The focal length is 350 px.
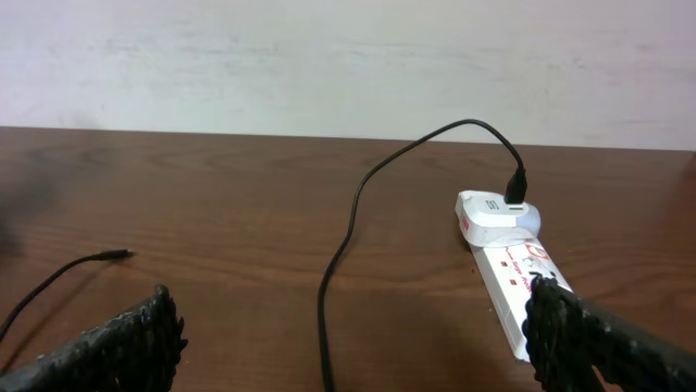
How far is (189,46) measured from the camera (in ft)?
1.83

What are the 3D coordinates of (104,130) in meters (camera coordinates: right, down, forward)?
(-0.437, -0.117, 0.638)

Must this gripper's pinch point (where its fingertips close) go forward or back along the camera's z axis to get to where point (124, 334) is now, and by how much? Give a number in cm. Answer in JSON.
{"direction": "back", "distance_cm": 2.1}

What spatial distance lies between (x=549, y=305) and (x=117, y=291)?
34.8cm

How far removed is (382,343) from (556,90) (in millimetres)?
511

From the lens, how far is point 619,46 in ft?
1.73

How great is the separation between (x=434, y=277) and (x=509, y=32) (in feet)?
1.33

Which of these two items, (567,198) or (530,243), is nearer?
(530,243)

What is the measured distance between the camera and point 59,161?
20.84 inches

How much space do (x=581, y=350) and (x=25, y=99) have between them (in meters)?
0.84

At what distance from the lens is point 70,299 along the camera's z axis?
0.31 metres

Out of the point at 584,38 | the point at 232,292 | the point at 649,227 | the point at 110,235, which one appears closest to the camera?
the point at 232,292

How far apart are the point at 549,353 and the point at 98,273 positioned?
38.0 cm

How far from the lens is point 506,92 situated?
570 mm

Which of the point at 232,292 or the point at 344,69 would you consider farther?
the point at 344,69

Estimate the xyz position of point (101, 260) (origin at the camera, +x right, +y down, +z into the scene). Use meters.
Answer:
(-0.242, 0.066, 0.349)

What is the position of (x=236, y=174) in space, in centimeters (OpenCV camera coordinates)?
(-15.5, -2.8, 50.4)

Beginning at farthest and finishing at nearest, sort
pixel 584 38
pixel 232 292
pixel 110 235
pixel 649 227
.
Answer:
pixel 584 38
pixel 649 227
pixel 110 235
pixel 232 292

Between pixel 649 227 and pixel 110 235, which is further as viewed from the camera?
pixel 649 227

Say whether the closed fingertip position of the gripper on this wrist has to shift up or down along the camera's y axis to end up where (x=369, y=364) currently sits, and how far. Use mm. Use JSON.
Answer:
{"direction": "down", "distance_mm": 91}

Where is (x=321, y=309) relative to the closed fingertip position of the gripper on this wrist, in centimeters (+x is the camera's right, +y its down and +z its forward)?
(-2.0, 6.4, 20.8)

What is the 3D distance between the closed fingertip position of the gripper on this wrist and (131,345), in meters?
0.05

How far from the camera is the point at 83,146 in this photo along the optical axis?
580 millimetres

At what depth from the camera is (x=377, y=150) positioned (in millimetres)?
581

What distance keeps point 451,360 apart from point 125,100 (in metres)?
0.64

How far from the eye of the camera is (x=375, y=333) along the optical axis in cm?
28.3

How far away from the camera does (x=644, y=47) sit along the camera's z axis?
528 millimetres
